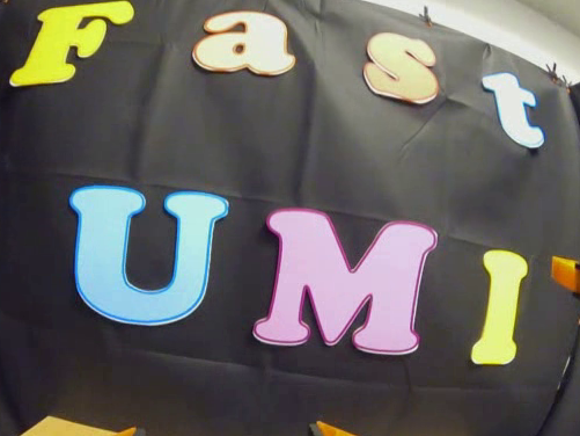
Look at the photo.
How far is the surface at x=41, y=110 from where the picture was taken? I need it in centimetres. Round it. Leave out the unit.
69

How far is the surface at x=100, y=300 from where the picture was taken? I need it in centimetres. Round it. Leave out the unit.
68

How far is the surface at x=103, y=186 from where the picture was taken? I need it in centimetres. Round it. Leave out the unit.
71

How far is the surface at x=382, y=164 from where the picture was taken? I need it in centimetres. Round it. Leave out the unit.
78

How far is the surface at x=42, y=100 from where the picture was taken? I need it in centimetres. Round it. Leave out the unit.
70

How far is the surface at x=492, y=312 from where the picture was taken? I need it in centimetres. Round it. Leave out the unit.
77

